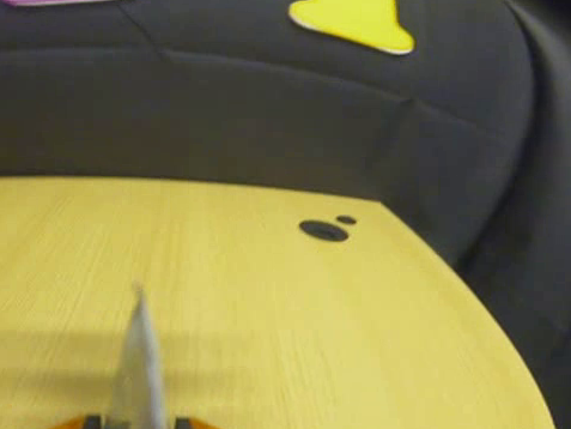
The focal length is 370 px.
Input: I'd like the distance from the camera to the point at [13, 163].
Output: 0.399 m.
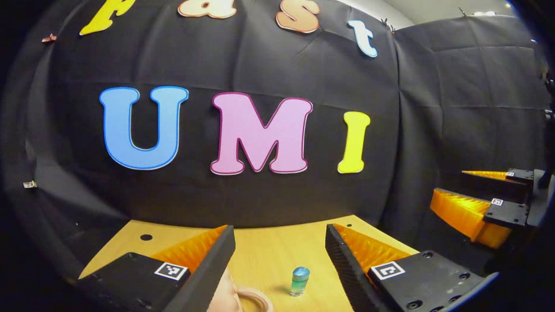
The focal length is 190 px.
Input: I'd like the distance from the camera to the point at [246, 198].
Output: 0.703 m.
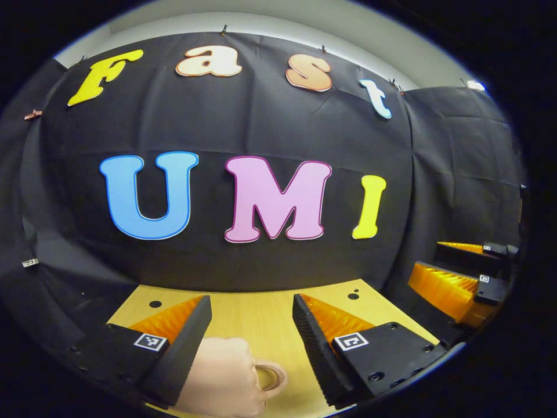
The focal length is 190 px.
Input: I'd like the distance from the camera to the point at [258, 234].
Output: 0.618 m.
